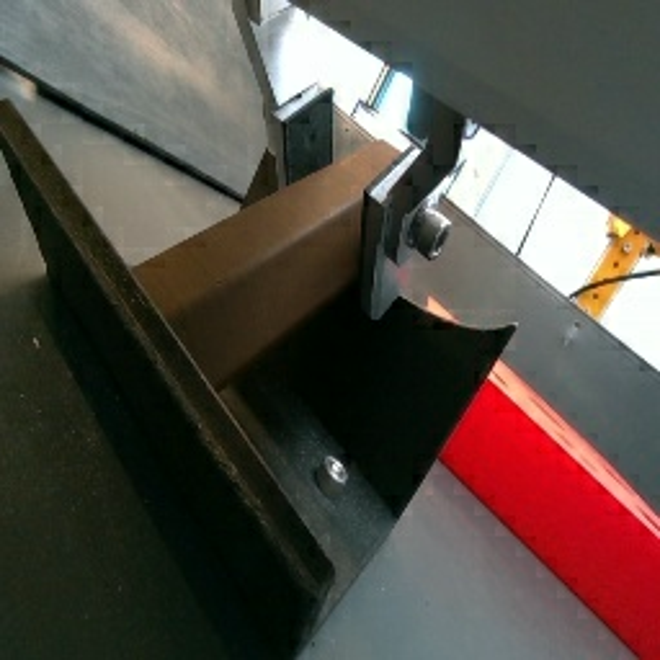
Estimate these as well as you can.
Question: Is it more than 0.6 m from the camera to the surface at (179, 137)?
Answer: no

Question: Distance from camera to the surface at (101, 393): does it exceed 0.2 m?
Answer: no

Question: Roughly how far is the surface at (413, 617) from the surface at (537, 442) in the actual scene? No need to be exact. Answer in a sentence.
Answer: The segment joining the surface at (413, 617) and the surface at (537, 442) has a length of 0.15 m.

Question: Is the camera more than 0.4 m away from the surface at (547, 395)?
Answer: yes

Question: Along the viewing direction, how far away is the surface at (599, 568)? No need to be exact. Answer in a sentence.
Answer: The z-distance from the camera to the surface at (599, 568) is 0.24 m.

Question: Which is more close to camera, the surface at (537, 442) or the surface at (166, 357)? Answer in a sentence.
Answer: Between the surface at (537, 442) and the surface at (166, 357), the lens is nearest to the surface at (166, 357).

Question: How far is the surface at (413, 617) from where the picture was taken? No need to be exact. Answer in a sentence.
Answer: Relative to the camera, the surface at (413, 617) sits at a depth of 0.13 m.

